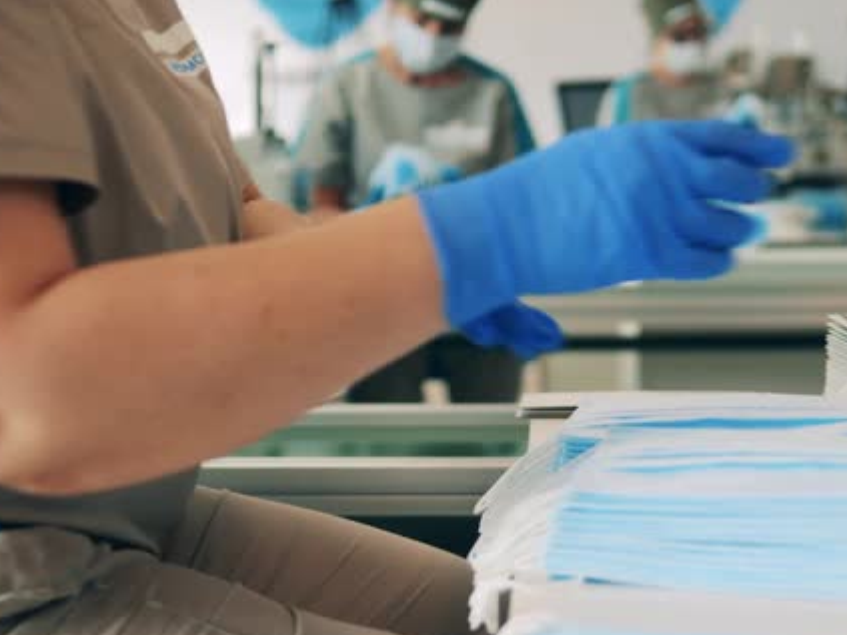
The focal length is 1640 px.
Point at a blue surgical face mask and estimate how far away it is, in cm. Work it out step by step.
Location: (423, 47)
Edge pixels: (391, 33), (453, 61)
Size in pixels = √((453 − 391)² + (61 − 33)²) = 68 px
Physical size ≈ 14.6 cm
Depth = focal length × physical size / size in pixels = 1640 × 14.6 / 68 = 352.1 cm
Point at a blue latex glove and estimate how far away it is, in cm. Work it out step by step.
Location: (599, 211)
Edge pixels: (439, 255), (791, 159)
Size in pixels = √((791 − 439)² + (255 − 159)²) = 365 px
Physical size ≈ 19.5 cm
Depth = focal length × physical size / size in pixels = 1640 × 19.5 / 365 = 87.6 cm
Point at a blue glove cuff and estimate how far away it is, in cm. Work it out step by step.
Location: (467, 251)
Edge pixels: (451, 185), (481, 313)
Size in pixels = √((481 − 451)² + (313 − 185)²) = 131 px
Physical size ≈ 6.8 cm
Depth = focal length × physical size / size in pixels = 1640 × 6.8 / 131 = 85.1 cm
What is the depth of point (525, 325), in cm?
112.1
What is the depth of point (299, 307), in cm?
82.7
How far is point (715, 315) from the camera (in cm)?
307.5
